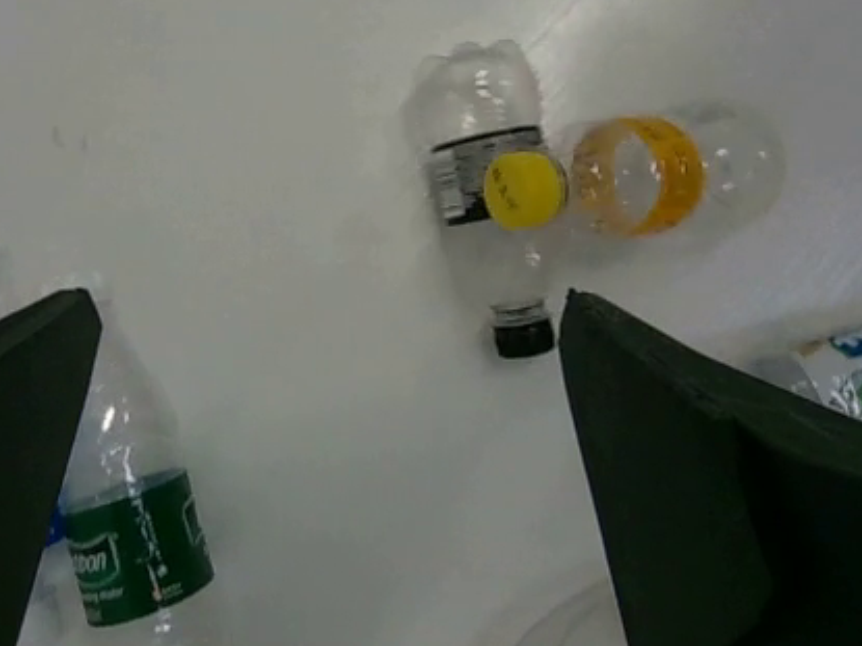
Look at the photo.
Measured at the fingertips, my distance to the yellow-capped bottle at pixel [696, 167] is 27.8 centimeters.
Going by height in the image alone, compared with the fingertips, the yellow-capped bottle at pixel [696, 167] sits higher.
